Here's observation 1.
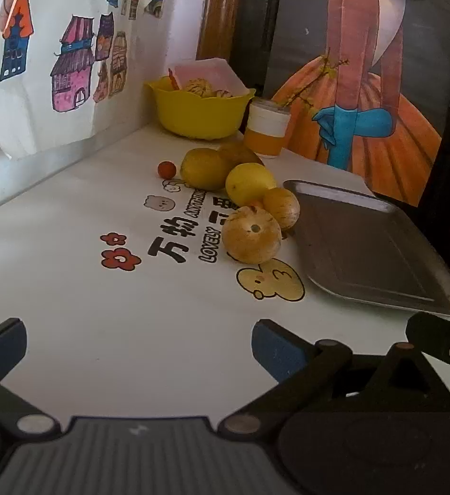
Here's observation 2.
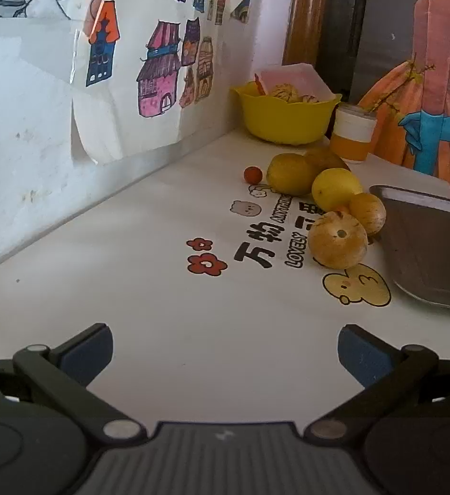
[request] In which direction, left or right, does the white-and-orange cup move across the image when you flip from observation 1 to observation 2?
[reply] right
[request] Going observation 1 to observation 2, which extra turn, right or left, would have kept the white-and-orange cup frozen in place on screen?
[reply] right
